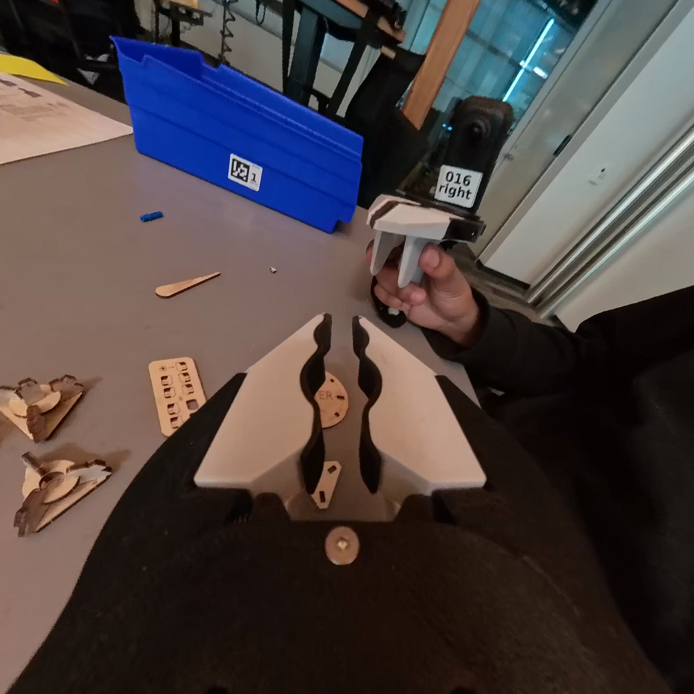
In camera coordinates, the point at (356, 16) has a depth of 113.3 centimeters.
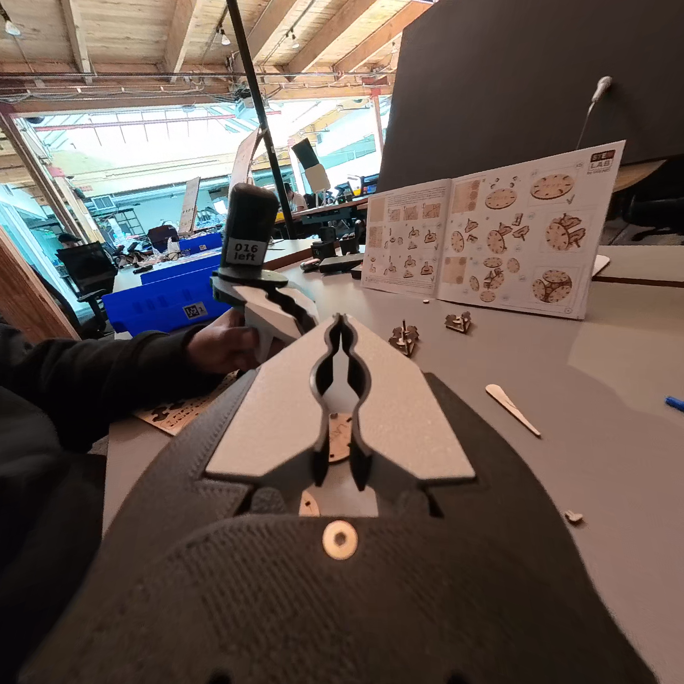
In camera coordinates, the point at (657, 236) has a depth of 183.0 centimeters.
